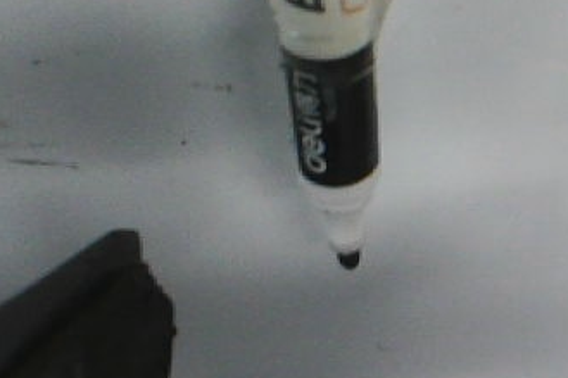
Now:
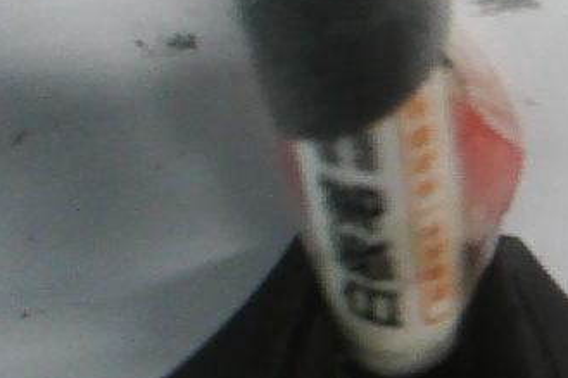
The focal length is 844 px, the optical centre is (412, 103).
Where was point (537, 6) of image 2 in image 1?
out of view
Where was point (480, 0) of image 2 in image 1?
out of view
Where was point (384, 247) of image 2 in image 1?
out of view
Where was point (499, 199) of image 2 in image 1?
out of view
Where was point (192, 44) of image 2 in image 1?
out of view
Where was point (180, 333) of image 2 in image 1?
[165, 83]
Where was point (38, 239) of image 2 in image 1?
out of view
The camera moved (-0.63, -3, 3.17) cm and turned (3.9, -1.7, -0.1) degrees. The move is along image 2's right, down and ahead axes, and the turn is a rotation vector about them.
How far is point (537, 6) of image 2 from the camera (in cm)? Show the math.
Match in image 1: out of view, so can't triangulate
Depth by eye ≈ 10.3 cm
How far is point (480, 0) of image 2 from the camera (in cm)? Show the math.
Match in image 1: out of view, so can't triangulate
Depth by eye ≈ 10.2 cm
